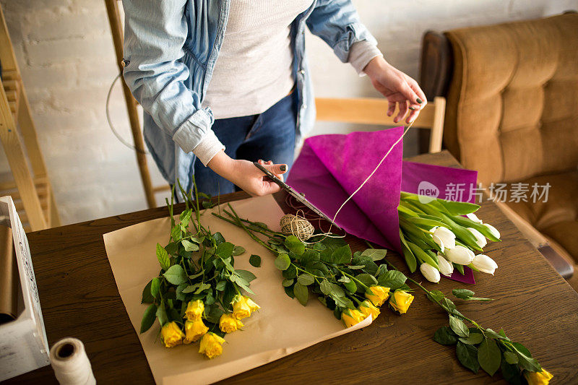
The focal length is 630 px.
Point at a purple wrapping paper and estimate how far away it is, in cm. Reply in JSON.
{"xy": [381, 192], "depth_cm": 127.1}
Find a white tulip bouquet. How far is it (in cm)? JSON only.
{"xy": [443, 236], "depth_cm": 120.2}
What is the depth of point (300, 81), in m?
1.56
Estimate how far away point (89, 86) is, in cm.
194.0
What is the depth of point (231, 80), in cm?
140.5
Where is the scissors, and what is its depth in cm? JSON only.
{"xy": [295, 193], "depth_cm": 118.5}
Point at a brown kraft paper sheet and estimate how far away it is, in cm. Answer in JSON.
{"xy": [258, 330], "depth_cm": 107.9}
